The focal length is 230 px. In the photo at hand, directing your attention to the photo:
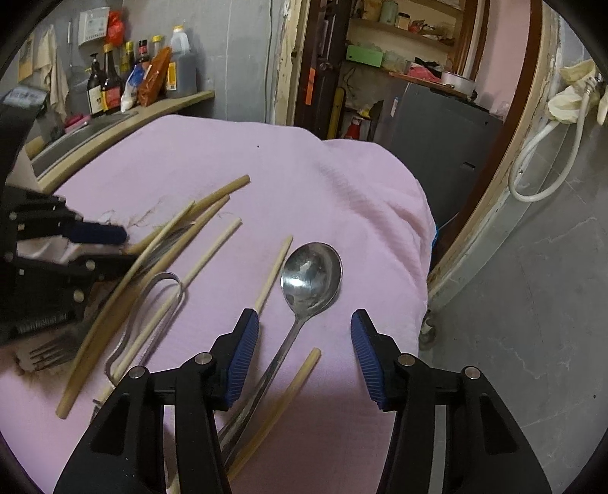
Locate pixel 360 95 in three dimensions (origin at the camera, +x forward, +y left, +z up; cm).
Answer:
(149.3, -45.9, 124.9)

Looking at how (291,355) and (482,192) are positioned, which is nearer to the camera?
(291,355)

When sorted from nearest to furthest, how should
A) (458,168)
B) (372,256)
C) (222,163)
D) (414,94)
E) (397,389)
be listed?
1. (397,389)
2. (372,256)
3. (222,163)
4. (414,94)
5. (458,168)

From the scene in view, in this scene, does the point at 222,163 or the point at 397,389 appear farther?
the point at 222,163

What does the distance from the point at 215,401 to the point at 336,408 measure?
0.071 m

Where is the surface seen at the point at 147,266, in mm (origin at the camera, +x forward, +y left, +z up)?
(148, 115, -10)

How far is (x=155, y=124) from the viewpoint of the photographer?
325mm

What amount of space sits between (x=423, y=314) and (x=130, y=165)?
0.366m

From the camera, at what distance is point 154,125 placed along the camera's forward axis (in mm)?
320

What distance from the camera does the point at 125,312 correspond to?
0.121 m

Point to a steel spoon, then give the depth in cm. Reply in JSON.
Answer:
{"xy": [310, 279], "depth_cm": 13.7}

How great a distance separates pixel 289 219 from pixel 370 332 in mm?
120

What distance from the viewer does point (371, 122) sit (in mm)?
1374

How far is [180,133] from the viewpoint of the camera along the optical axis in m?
0.294

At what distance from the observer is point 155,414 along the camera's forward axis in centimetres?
5.3

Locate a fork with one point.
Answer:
(48, 355)

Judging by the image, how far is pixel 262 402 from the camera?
10.2 cm

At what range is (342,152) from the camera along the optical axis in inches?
10.41

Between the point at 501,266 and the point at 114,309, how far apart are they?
927 mm

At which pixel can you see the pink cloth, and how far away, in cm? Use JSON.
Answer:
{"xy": [236, 152], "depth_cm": 25.7}
